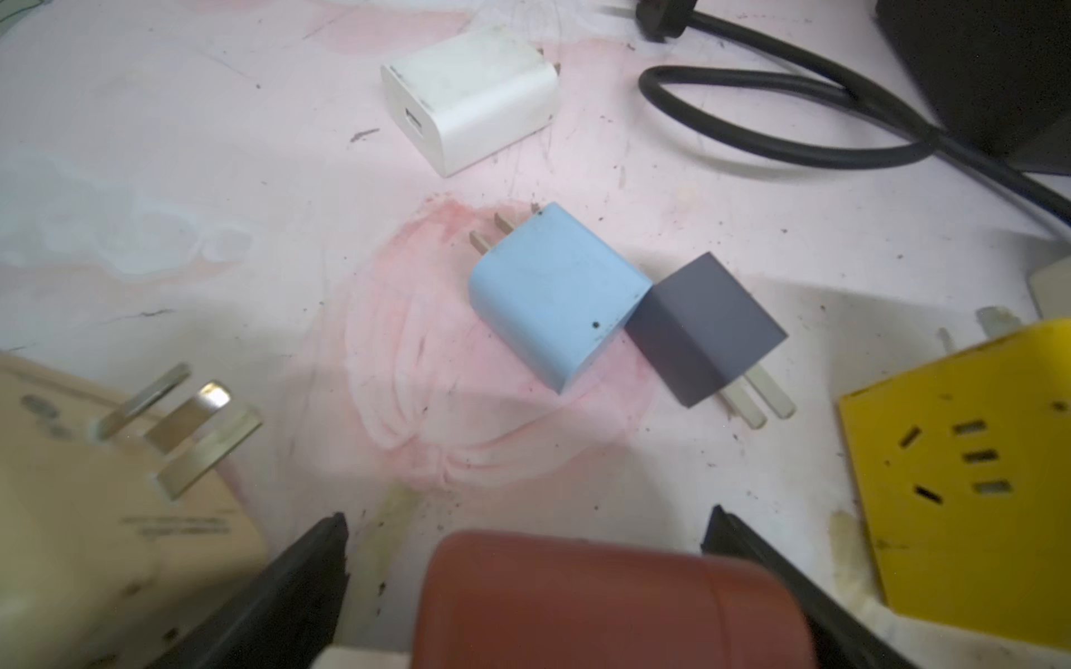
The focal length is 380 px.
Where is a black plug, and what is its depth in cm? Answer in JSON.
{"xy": [664, 22], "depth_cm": 19.9}
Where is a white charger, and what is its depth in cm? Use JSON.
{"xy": [470, 91], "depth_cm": 14.6}
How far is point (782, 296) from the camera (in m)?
0.149
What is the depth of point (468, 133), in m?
0.147
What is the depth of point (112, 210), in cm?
13.8
